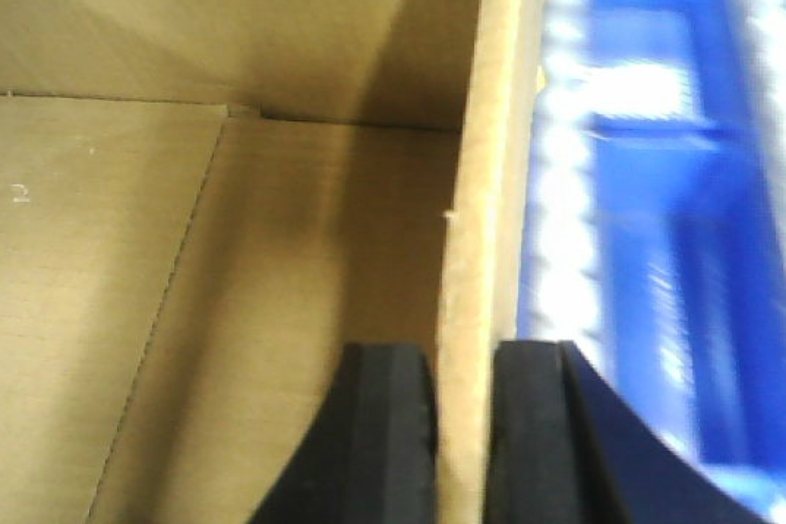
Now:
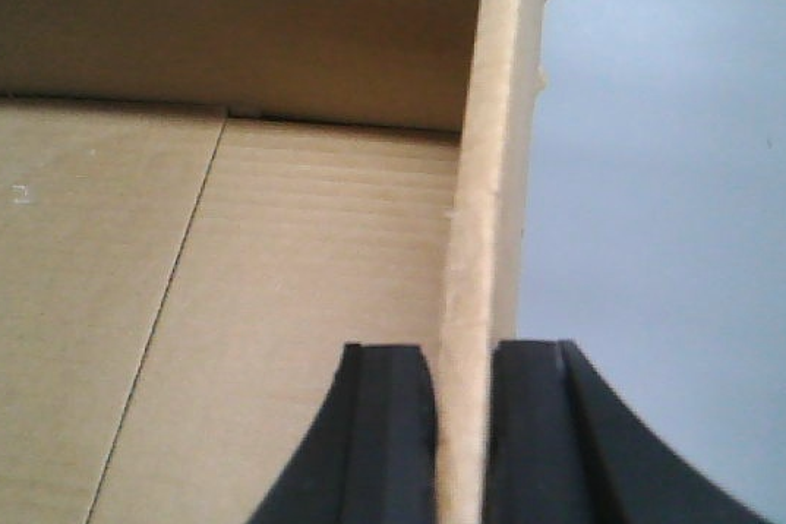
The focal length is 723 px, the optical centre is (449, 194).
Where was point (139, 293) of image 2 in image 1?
[140, 291]
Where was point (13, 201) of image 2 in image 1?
[14, 199]
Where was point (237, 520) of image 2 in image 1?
[237, 517]
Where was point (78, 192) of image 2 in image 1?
[79, 190]
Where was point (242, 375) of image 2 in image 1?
[242, 373]
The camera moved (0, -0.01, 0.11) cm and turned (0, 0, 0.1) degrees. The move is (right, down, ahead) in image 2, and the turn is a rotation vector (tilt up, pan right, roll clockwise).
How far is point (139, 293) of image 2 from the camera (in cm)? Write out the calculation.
In image 1: (140, 291)
Lens distortion: small
With the camera's turn undone = (140, 291) rotated by (0, 0, -0.1) degrees = (140, 292)
Parallax in x = 140 - 139 = 1 px, too small to triangulate
Depth ≈ 32.0 cm
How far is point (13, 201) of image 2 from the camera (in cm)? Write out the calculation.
In image 1: (14, 199)
Lens distortion: small
With the camera's turn undone = (14, 199) rotated by (0, 0, -0.1) degrees = (14, 200)
Parallax in x = 14 - 13 = 1 px, too small to triangulate
Depth ≈ 34.5 cm
